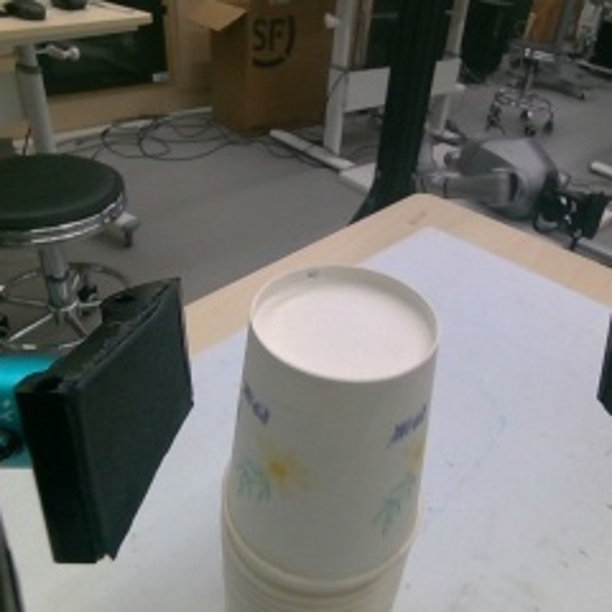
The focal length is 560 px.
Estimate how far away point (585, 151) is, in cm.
283.5
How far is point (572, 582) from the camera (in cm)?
29.7
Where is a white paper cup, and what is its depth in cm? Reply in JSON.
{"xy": [322, 480], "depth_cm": 15.4}
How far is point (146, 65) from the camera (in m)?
2.451
